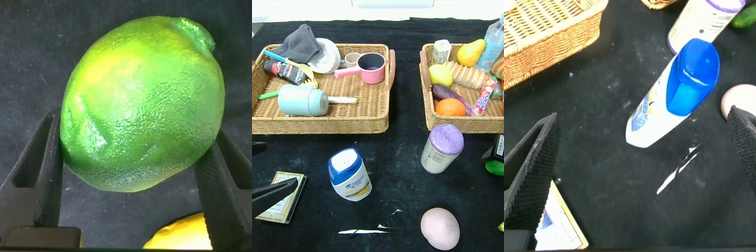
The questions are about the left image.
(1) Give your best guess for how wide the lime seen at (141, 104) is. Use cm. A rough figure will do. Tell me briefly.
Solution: The breadth of the lime seen at (141, 104) is about 6 cm.
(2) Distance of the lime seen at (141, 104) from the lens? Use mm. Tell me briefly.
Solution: From the viewpoint of this photo, the lime seen at (141, 104) is 80 mm away.
